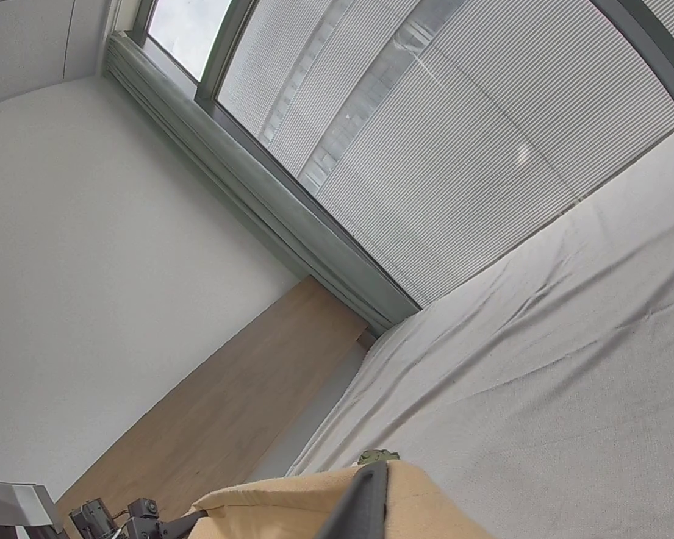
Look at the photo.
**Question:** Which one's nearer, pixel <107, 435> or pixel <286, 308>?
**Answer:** Pixel <107, 435>

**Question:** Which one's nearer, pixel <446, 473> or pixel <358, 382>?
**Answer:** Pixel <446, 473>

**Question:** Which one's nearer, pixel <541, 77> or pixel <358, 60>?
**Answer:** Pixel <541, 77>

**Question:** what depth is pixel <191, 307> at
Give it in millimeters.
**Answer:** About 1279 mm

